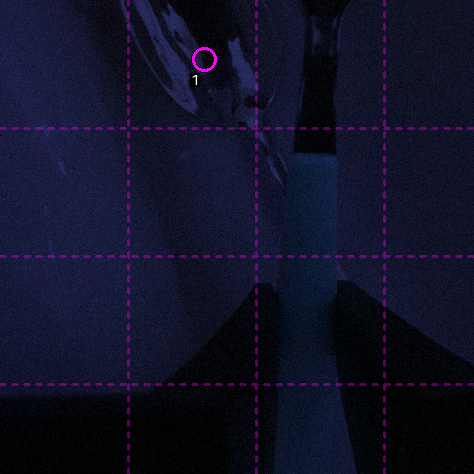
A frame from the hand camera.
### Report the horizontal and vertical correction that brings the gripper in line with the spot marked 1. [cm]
It needs 2.9 cm left and 5.9 cm up.

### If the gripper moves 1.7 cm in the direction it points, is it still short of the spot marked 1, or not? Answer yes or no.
Yes

